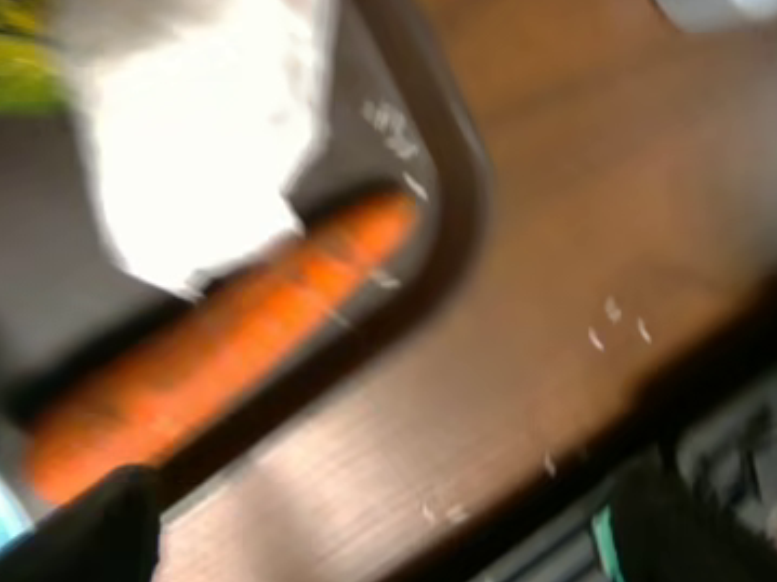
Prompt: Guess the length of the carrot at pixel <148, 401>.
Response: 5 in.

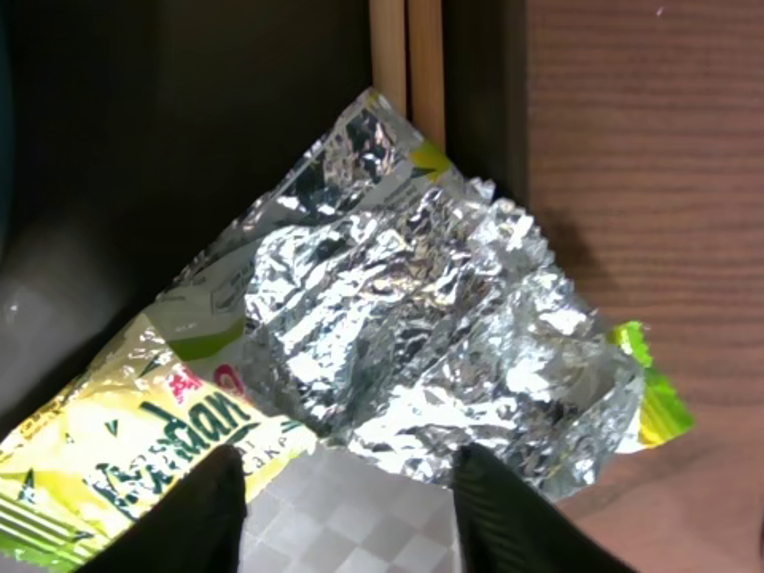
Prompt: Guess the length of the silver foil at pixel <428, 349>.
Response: 4 in.

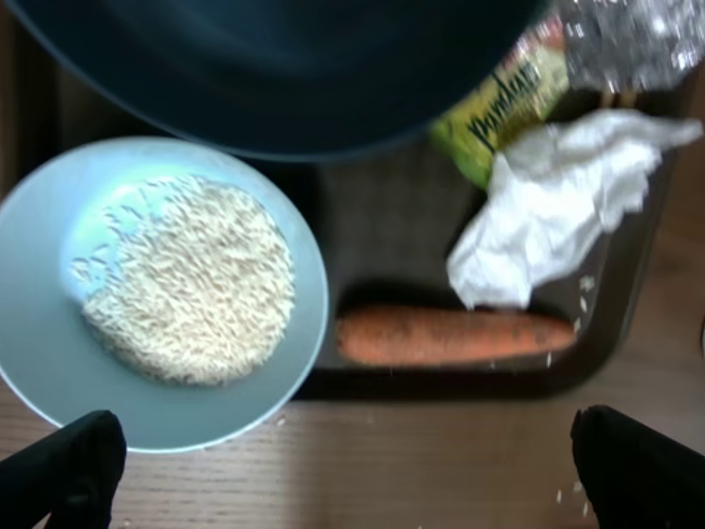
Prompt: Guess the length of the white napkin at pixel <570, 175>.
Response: 5 in.

